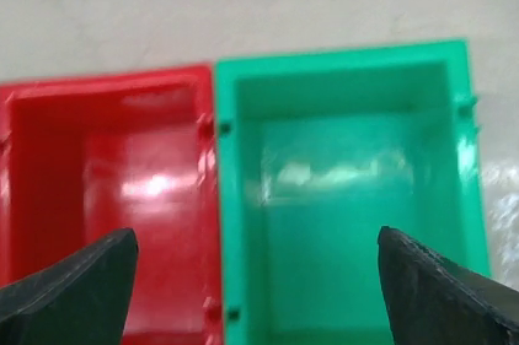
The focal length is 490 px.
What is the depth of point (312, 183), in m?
0.303
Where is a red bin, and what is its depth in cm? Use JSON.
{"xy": [101, 155], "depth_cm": 32.6}
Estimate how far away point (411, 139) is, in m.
0.295
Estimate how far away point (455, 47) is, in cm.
22.3
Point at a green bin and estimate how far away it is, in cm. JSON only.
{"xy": [344, 144], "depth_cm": 30.2}
